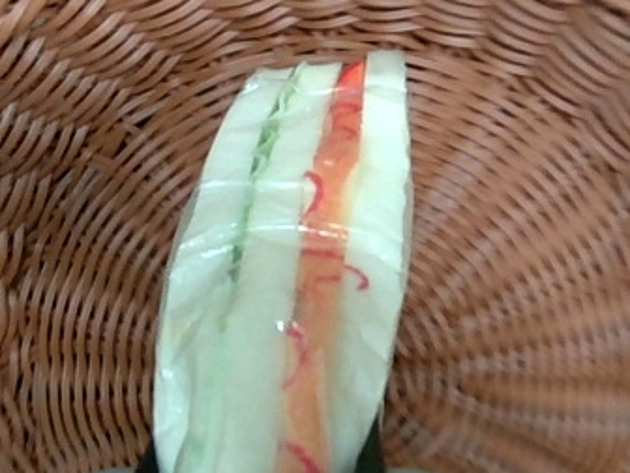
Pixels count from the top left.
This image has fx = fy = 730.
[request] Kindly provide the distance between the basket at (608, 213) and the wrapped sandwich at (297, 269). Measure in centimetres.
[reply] About 14 centimetres, straight-line.
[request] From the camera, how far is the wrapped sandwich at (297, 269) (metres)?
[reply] The depth is 0.15 metres.
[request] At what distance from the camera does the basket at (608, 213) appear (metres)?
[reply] Depth: 0.24 metres.
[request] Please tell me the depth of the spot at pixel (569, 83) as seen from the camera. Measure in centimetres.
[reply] Approximately 23 centimetres.
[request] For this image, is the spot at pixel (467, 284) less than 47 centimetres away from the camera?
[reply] Yes
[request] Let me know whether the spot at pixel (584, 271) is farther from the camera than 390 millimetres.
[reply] No
